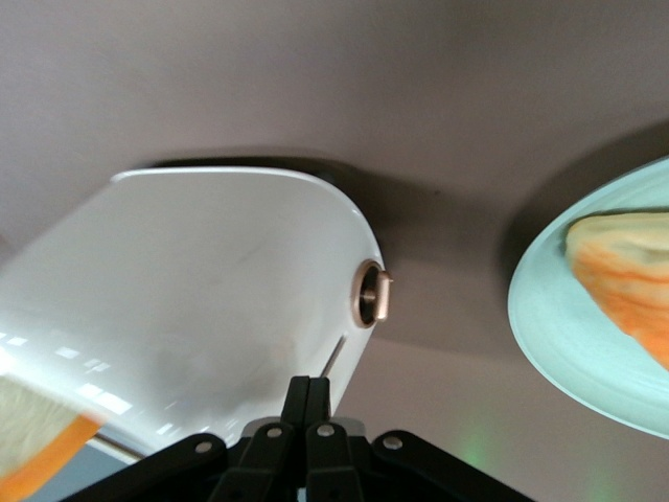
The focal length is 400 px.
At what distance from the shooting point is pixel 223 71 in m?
0.223

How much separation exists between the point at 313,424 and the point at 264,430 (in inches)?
0.57

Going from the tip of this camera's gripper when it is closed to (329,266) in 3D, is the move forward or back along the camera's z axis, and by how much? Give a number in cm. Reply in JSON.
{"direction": "forward", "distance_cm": 4.9}

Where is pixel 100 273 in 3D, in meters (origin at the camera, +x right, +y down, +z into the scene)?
(-0.118, 0.011, 0.199)

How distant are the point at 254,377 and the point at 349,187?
0.126 m

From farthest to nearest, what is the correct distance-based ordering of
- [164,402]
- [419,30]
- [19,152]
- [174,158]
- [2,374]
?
[19,152] > [174,158] > [2,374] > [419,30] > [164,402]

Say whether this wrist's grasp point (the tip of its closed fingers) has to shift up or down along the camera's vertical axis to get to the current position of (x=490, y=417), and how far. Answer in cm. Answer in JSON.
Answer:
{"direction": "down", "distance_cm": 9.2}

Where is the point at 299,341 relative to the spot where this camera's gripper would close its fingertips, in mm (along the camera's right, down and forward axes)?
(-8, -13, 25)

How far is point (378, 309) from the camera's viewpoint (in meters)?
0.226

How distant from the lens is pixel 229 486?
0.079 metres

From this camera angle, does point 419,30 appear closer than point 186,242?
Yes

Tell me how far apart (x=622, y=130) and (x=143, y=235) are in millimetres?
230

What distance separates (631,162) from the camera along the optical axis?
169 mm

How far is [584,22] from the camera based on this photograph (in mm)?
145

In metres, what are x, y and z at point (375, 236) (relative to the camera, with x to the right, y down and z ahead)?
(0.024, -0.010, 0.260)

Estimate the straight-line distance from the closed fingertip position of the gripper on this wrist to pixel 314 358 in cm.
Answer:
3.2

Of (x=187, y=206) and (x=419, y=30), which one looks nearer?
(x=419, y=30)

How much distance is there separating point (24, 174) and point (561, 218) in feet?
1.558

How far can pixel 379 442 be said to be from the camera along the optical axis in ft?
0.345

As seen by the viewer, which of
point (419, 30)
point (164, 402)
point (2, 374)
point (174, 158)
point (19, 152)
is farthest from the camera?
point (19, 152)

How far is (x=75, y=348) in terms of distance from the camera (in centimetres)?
16.5

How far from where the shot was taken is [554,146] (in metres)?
0.178

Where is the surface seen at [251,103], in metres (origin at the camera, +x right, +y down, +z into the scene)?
(-0.050, -0.085, 0.229)

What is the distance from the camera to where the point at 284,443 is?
10.5 cm

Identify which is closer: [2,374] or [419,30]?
[419,30]

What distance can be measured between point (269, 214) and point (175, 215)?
58mm

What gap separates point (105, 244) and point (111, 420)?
0.344 ft
